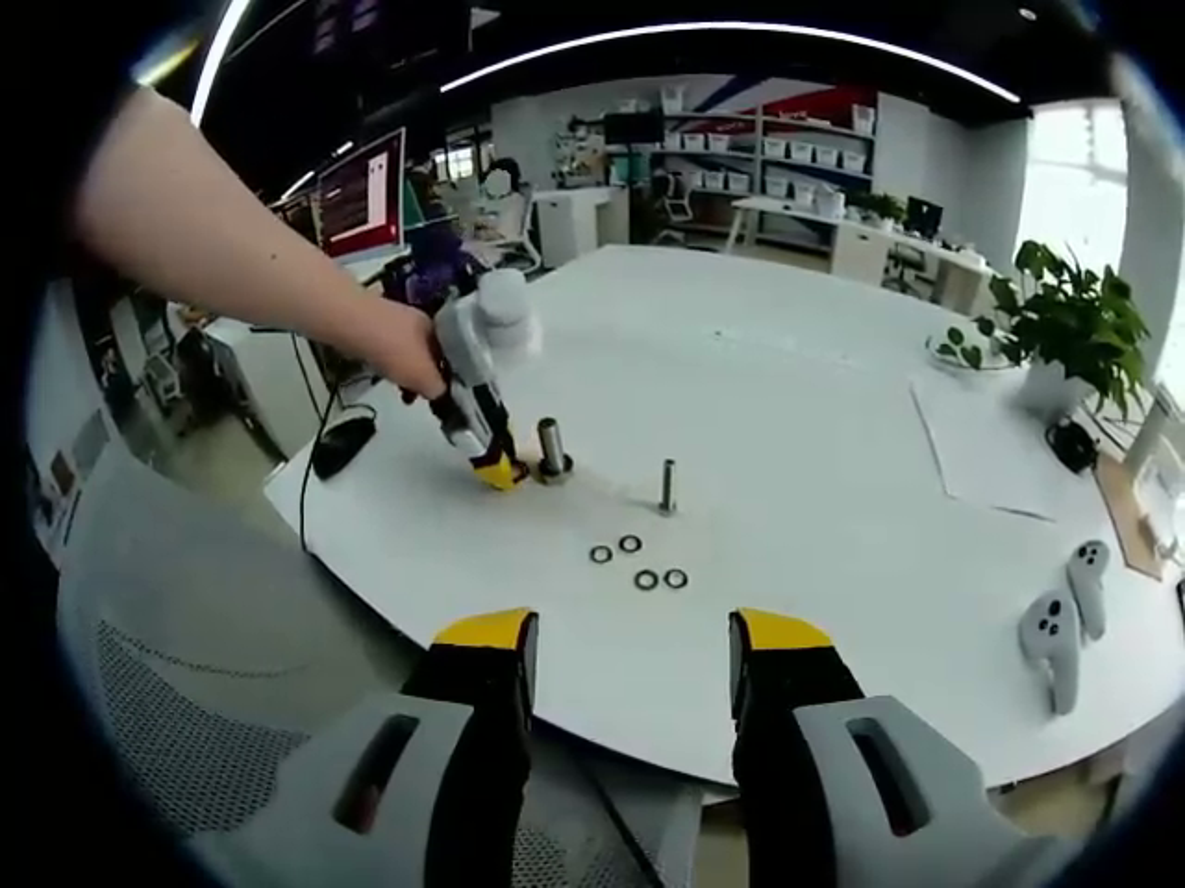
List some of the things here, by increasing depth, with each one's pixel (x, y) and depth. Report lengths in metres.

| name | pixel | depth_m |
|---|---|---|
| black computer mouse | [339, 443] | 0.429 |
| white storage bin | [800, 150] | 3.493 |
| white storage bin | [773, 147] | 3.655 |
| white storage bin | [774, 185] | 4.000 |

